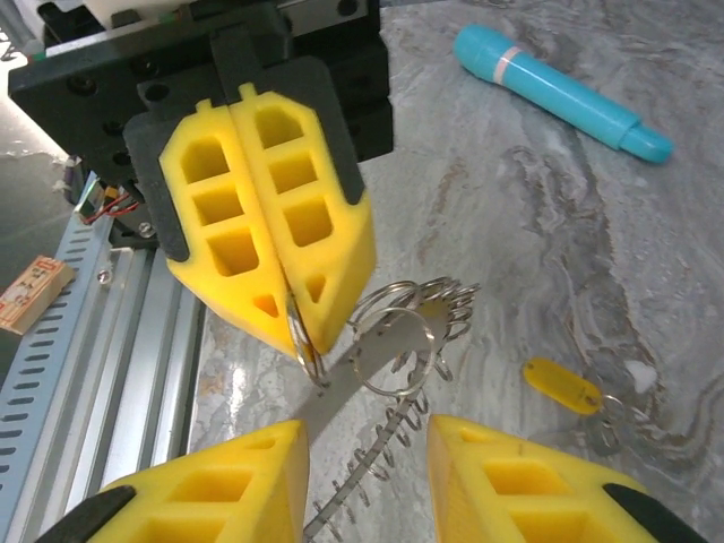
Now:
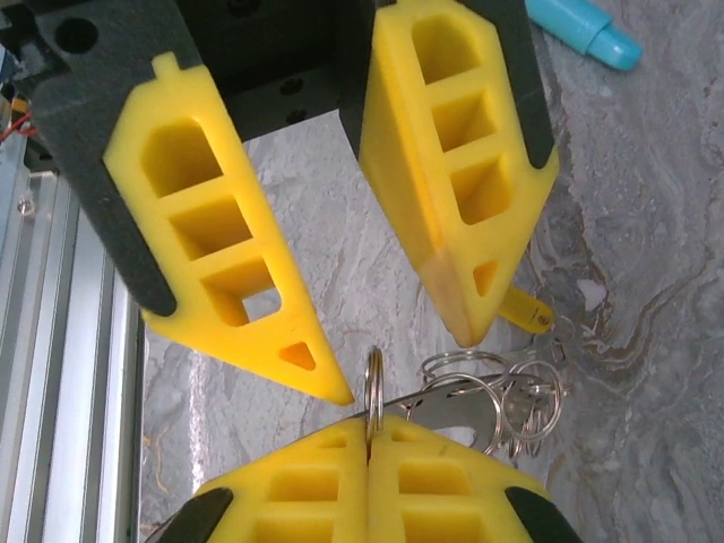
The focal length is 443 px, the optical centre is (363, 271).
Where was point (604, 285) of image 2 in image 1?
[654, 367]
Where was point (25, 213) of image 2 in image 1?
[103, 281]
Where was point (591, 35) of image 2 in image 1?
[621, 132]
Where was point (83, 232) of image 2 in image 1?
[148, 301]
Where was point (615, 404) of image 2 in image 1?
[679, 498]
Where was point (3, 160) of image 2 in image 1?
[92, 236]
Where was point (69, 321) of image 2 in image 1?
[127, 382]
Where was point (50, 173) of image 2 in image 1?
[128, 248]
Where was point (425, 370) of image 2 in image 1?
hidden
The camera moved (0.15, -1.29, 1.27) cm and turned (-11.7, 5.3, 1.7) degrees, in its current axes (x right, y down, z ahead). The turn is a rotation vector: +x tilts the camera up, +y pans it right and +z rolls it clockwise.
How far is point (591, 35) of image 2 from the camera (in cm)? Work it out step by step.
In image 1: (621, 132)
Lens distortion: small
With the camera's turn undone = (621, 132) rotated by (11.7, -5.3, -1.7) degrees = (583, 27)
Shift in x = 583 − 591 = -8 px, too small to triangulate
Depth ≈ 34.7 cm
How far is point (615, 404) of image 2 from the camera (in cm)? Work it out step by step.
In image 1: (679, 498)
Lens distortion: small
With the camera's turn undone = (679, 498) rotated by (11.7, -5.3, -1.7) degrees = (605, 377)
Shift in y = 377 − 404 = -27 px
Pixels from centre = 377 − 271 = 106 px
Depth = (focal length × move down − pixels from centre × move ahead) / shift = (443 × (-1.29) − 106 × 1.27) / (-27) = (-571.47 − 134.62) / (-27) = -706.09 / (-27) = 26.2 cm
